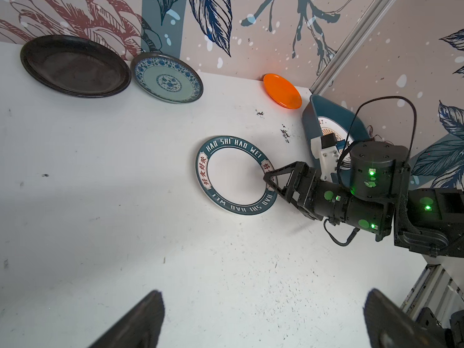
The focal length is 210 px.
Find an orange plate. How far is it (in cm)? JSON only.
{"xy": [282, 91], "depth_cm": 72.1}
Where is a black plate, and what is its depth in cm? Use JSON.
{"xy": [72, 64], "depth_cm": 38.2}
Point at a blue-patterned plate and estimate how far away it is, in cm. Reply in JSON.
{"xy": [163, 74], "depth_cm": 48.9}
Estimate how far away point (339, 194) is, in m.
0.335
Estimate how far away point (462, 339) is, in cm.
37.0
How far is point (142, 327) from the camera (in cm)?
7.8
